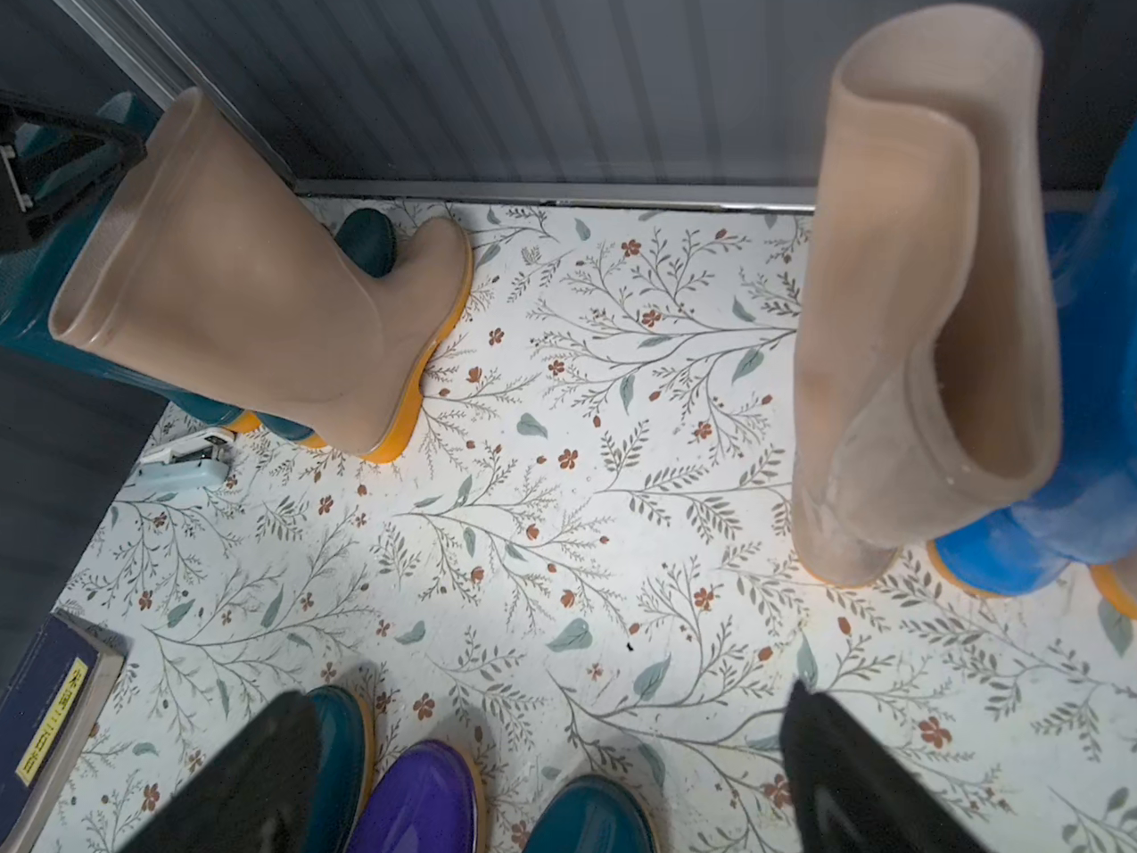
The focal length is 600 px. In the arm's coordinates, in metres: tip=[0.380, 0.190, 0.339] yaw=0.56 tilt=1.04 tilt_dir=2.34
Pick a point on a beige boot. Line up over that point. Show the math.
Beige boot: pixel (213, 289)
Where the gripper would land: (746, 762)
Error right in the picture ≈ -0.271 m
Error up in the picture ≈ 0.237 m
Picture right, in the arm's axes = (cos(yaw), sin(yaw)) = (cos(0.56), sin(0.56)) = (0.847, 0.531)
Picture up, in the arm's axes = (-sin(yaw), cos(yaw)) = (-0.531, 0.847)
Move = error right × picture right + error up × picture up = -0.271 × (0.847, 0.531) + 0.237 × (-0.531, 0.847) = (-0.355, 0.057) m
Goal = tip + move = (0.380, 0.190) + (-0.355, 0.057) = (0.025, 0.247) m
Length of the move = √((-0.355)² + 0.057²) = 0.360 m
Lined up before moving (within 0.02 m)? 0.360 ≥ 0.02, so no
